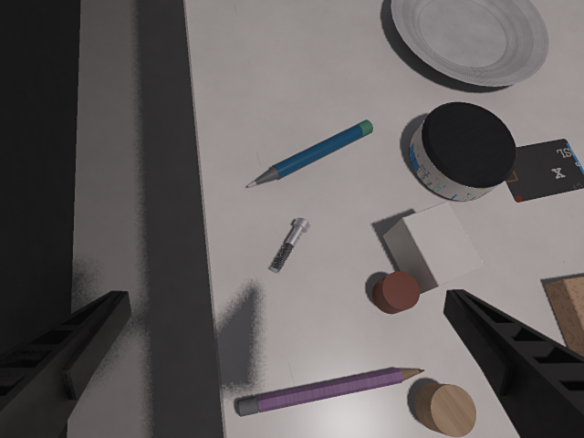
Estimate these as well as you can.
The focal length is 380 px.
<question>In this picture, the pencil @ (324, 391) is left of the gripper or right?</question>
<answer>That's right.</answer>
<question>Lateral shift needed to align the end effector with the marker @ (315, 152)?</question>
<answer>Looks like 2.5 centimeters right.</answer>
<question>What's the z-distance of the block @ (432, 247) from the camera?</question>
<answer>Close to 27.3 centimeters.</answer>
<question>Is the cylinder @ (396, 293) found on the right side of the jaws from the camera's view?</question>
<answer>yes</answer>
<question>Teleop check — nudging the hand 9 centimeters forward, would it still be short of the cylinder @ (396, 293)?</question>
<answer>yes</answer>
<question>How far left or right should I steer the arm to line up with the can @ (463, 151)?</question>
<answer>14.6 centimeters right, more or less.</answer>
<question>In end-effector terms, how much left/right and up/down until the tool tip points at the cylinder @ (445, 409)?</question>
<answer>10.4 centimeters right and 14.0 centimeters down.</answer>
